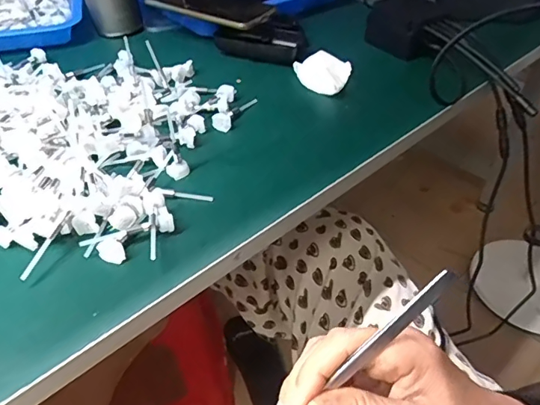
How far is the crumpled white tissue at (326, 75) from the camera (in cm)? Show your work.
Edges: (294, 62), (345, 84)
Physical span ~ 6.4 cm
Span in pixels = sqrt((345 - 294)**2 + (84 - 62)**2) = 56 px
Focal length ~ 470 px
Distance from the camera = focal length * physical span / span in pixels = 470 * 6.4 / 56 = 53.7 cm
